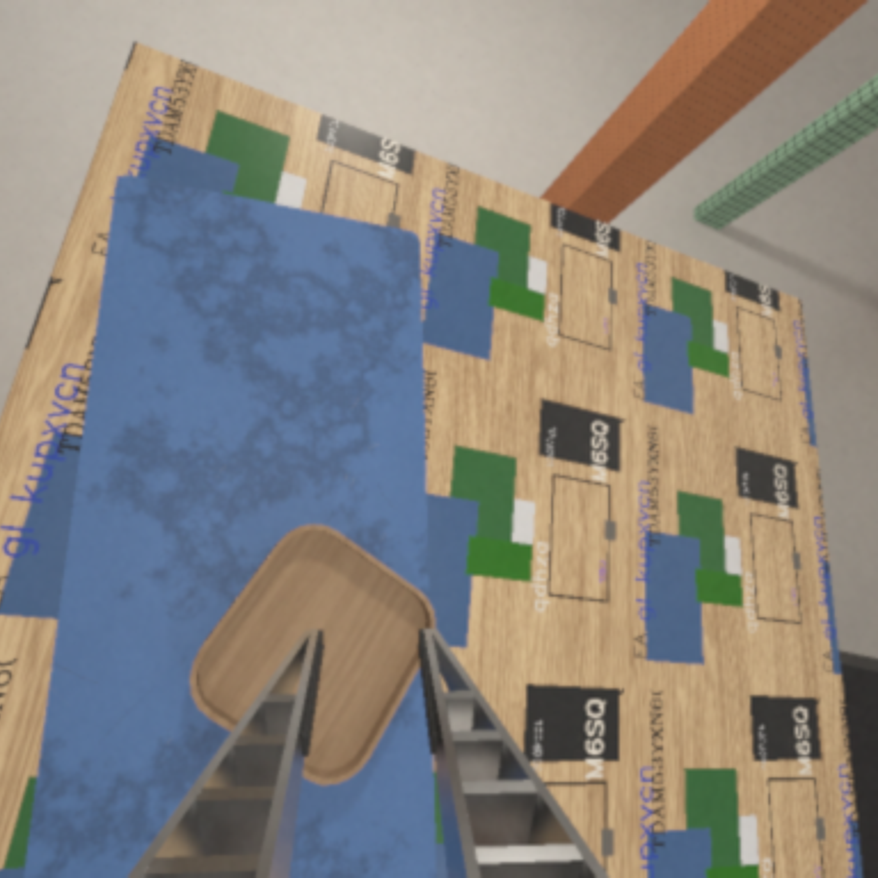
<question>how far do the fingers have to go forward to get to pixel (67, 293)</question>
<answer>~22.3 cm</answer>
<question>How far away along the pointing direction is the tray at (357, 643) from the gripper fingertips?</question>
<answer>~14.9 cm</answer>
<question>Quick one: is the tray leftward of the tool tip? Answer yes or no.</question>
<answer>yes</answer>
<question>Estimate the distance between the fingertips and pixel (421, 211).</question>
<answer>~36.5 cm</answer>
